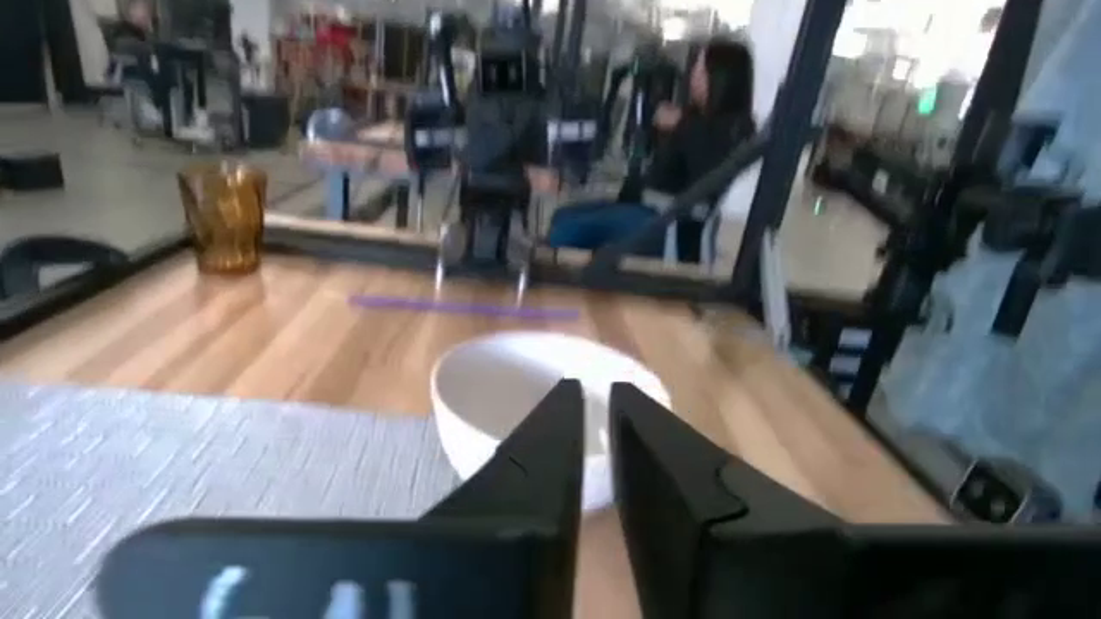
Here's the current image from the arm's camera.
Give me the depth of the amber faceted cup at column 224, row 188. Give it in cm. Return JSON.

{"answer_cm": 61.8}

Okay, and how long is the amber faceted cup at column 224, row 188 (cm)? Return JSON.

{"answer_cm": 12.6}

